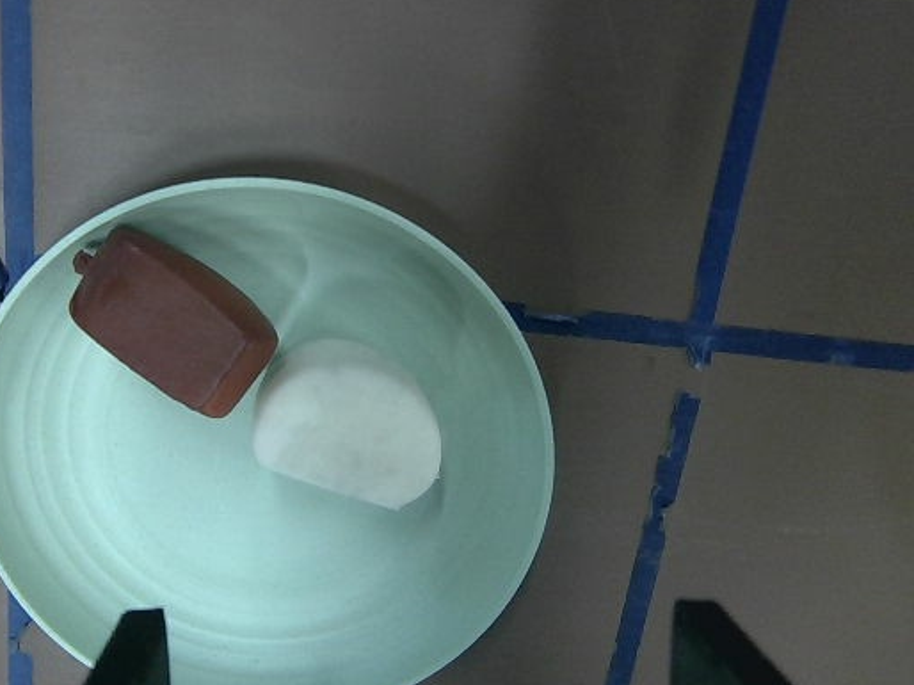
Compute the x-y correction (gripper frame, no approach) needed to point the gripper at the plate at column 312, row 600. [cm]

Left 2.7 cm, down 6.1 cm

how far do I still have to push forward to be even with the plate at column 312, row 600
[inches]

Approx. 5.8 in

